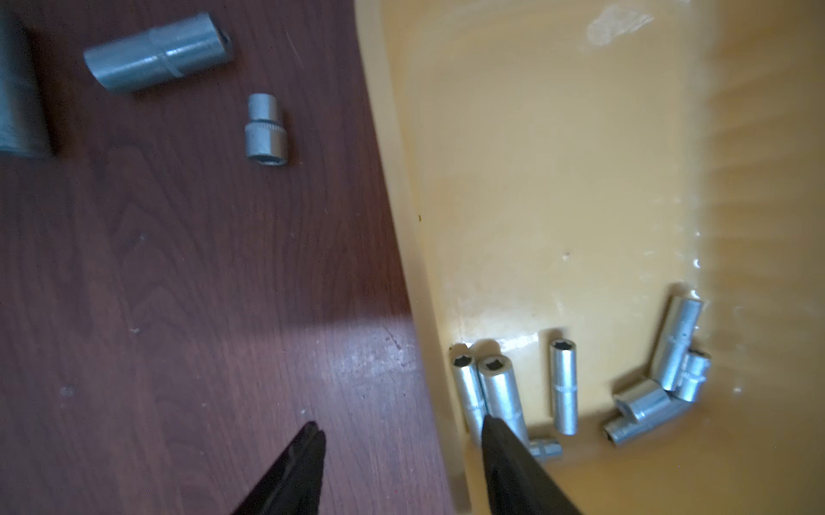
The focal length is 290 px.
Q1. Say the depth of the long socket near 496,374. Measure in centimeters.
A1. 13.5

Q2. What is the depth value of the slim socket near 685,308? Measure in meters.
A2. 0.146

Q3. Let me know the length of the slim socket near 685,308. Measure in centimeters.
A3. 4.5

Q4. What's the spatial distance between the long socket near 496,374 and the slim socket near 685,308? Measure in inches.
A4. 4.1

